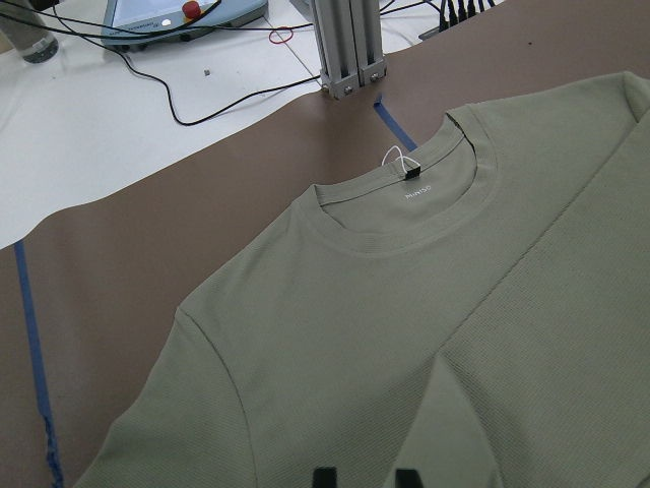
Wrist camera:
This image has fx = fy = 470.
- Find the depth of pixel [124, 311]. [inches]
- ~16.7 in
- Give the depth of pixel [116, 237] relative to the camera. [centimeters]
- ~47.1 cm
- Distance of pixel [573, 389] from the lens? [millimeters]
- ~326 mm
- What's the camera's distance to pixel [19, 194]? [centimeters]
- ~67.8 cm
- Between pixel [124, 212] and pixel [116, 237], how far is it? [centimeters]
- ~3.0 cm
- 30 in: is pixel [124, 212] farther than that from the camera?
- no
